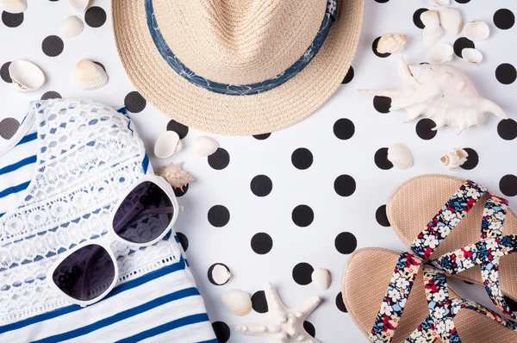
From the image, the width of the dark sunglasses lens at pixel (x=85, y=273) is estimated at 5.5 cm.
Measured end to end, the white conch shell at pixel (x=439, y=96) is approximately 13.9 cm.
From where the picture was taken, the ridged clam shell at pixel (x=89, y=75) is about 74.3 cm away.
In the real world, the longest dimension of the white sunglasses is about 14.1 cm.
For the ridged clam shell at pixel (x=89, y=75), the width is 3.4 cm.
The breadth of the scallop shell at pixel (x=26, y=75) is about 3.7 cm.
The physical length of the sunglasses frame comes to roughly 14.0 cm.
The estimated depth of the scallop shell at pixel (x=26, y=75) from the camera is 75.2 cm.
